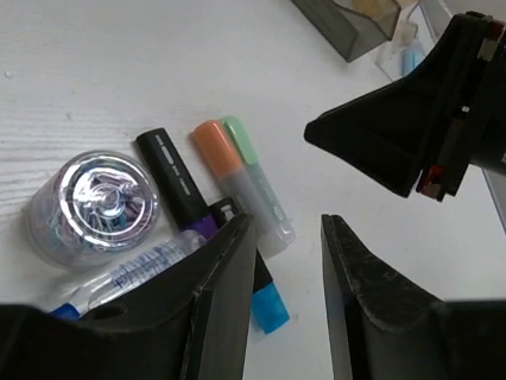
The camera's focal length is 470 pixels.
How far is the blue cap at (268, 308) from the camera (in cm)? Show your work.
Physical size ≈ 3.1 cm
Opposite edges: (259, 290), (277, 327)
Size in pixels = √((277 − 259)² + (327 − 290)²) = 41 px
Depth = focal length × physical size ÷ size in pixels = 470 × 3.1 ÷ 41 = 35.5 cm
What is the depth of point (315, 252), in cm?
41.8
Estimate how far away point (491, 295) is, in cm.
62.2
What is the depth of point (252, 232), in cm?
13.5
